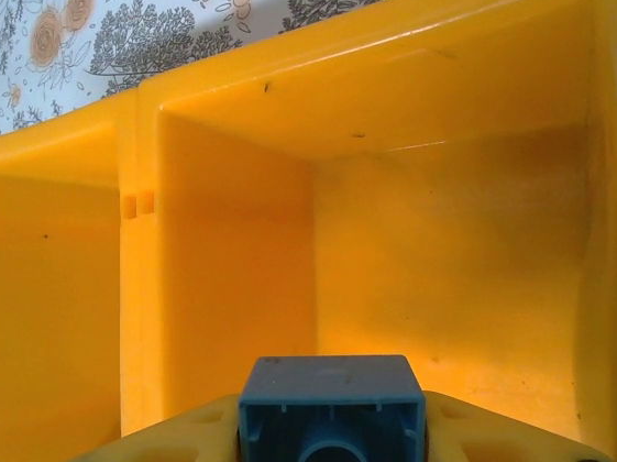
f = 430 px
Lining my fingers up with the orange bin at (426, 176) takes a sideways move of thirty-six millimetres to the right.
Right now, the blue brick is twenty millimetres from the gripper tips.
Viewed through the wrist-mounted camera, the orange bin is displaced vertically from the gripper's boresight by thirty millimetres up.
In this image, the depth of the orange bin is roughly one hundred fifty-five millimetres.
